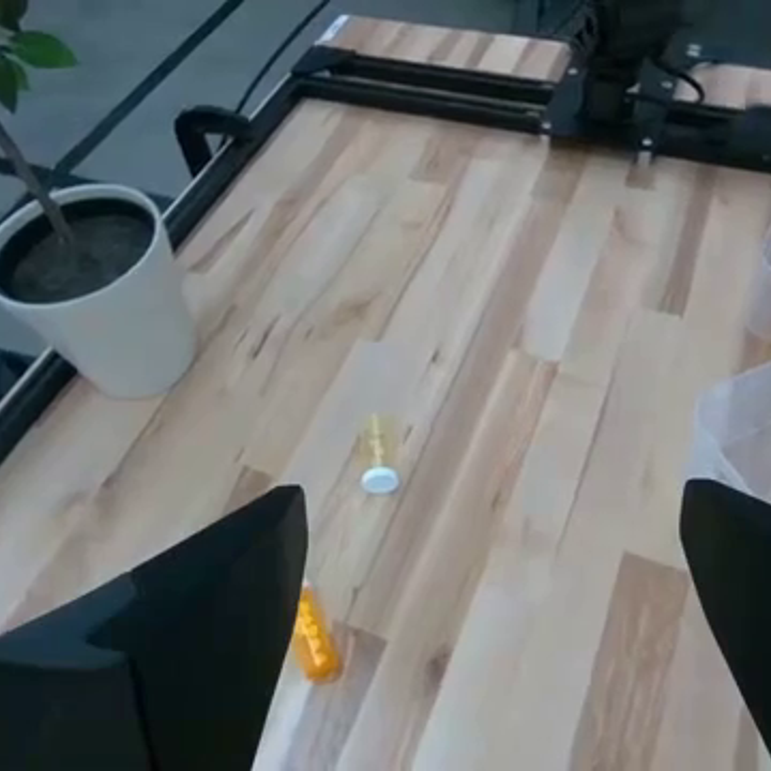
Q: how far left or right do the fingers have to go to be in line with the white cap seen at (380, 478)
A: 4.6 centimetres to the left B: 4.6 centimetres to the right
A: A
Q: Can you confirm the bottle seen at (313, 643) lies to the right of the end effector?
A: Yes B: No
A: B
Q: To have my jaws aim straight at the bottle seen at (313, 643), which way in my camera view: up or down?
A: up B: down
A: B
Q: Along the gripper's pointing direction, would the bottle seen at (313, 643) lie beyond a 40 centimetres advance?
A: Yes B: No
A: B
